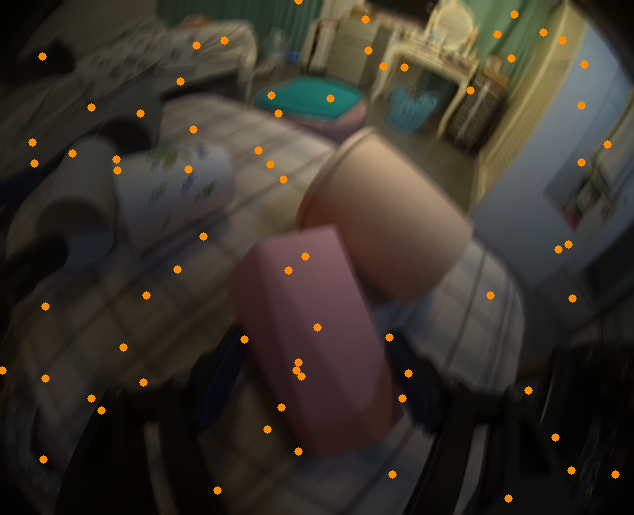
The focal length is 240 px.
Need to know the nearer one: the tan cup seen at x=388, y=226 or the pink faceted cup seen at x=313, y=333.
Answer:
pink faceted cup
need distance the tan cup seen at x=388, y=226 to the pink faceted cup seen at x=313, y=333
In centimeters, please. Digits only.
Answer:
6.3
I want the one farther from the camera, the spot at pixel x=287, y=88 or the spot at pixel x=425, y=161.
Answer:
spot at pixel x=425, y=161
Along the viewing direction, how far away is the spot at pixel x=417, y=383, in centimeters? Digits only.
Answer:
7.4
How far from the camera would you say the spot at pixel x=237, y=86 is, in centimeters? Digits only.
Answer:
131.9
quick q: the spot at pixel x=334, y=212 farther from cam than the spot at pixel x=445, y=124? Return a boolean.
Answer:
false
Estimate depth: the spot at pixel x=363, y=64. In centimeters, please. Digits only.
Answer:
173.5
